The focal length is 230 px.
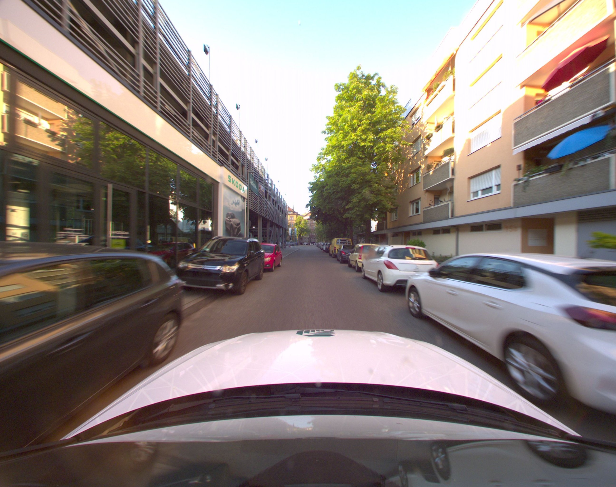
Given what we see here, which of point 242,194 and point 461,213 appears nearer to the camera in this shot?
point 461,213

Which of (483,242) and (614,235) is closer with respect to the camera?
(614,235)

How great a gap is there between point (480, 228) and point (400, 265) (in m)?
9.59

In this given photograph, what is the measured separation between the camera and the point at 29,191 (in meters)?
17.7

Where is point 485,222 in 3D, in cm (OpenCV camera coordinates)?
(955, -106, 1270)

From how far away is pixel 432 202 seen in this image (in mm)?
18787

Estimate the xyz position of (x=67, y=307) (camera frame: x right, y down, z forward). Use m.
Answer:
(-1.91, 0.51, 1.80)

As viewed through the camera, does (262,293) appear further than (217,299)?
Yes

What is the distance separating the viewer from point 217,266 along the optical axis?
6055mm

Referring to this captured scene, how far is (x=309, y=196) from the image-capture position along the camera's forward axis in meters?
37.5

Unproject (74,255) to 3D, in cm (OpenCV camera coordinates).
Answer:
(-210, 11, 204)

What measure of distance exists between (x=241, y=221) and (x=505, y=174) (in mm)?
16168

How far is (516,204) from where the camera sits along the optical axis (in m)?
10.3

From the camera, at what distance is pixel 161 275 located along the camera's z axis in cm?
310

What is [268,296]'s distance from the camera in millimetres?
6357

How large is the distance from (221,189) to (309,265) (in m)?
7.03

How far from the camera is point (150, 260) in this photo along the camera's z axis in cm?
297

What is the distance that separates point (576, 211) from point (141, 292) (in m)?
13.0

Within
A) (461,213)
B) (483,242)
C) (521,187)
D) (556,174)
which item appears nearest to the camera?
(556,174)

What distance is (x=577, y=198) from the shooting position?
761cm

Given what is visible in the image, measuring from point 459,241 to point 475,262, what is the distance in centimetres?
1342

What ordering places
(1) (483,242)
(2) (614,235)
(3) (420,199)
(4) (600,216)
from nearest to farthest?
(2) (614,235) → (4) (600,216) → (1) (483,242) → (3) (420,199)

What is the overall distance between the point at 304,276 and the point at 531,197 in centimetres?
1001
